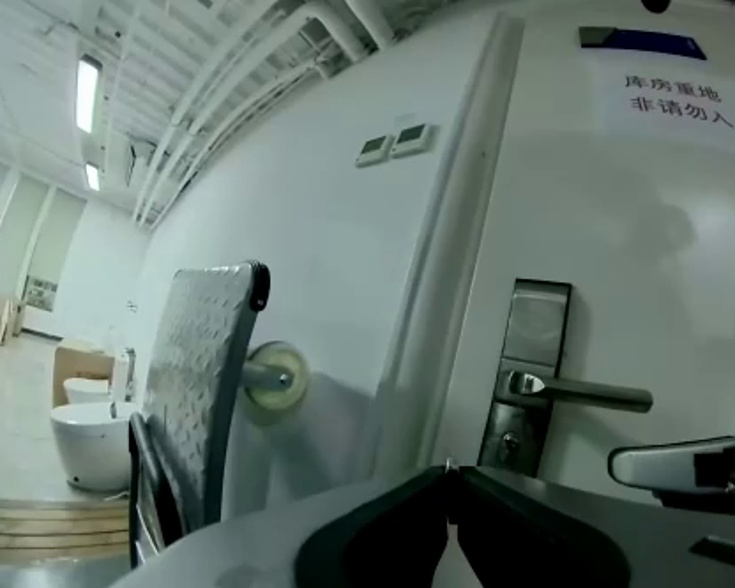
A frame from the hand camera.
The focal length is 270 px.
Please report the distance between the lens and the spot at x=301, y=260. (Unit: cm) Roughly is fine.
67 cm.
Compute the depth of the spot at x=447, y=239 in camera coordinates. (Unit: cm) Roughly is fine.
Roughly 39 cm.
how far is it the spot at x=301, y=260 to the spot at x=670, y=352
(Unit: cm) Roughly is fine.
Around 70 cm, point to point.
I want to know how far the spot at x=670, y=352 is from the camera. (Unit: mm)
It's 159 mm away.
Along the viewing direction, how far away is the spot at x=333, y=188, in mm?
That's 702 mm.
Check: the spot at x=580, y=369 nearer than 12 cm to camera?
No.
